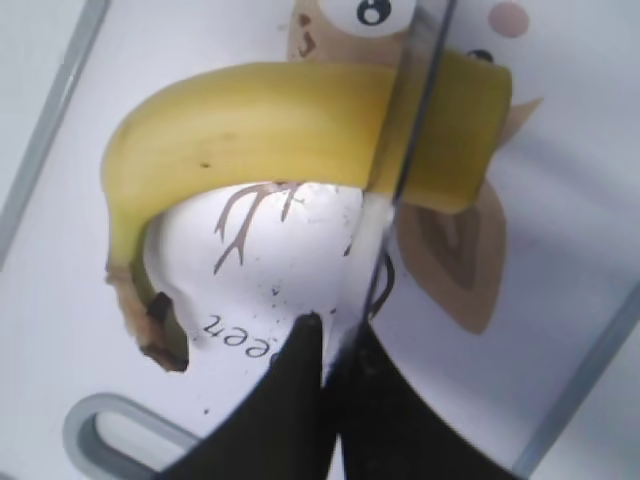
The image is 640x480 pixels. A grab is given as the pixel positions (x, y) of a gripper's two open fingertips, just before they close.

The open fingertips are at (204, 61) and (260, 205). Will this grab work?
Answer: Yes

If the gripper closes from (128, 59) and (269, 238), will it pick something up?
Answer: Yes

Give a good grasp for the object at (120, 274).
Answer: [[142, 81], [263, 220]]

